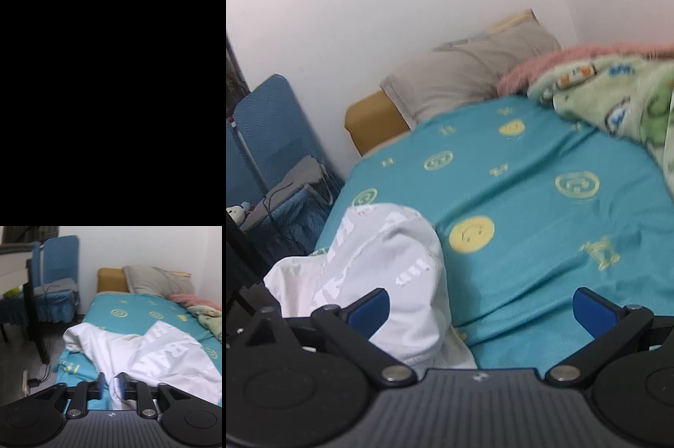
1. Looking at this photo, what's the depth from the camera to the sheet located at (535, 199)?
43.1 centimetres
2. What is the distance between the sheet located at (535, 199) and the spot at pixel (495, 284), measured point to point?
17.5 centimetres
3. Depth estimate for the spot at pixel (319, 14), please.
91.1 centimetres
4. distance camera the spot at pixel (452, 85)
92.7 centimetres
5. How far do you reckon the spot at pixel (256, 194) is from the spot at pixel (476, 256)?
138.2 centimetres
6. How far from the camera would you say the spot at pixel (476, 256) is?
37.1 centimetres
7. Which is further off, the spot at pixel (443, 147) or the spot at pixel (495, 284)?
The spot at pixel (443, 147)
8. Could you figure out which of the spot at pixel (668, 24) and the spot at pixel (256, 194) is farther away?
The spot at pixel (256, 194)
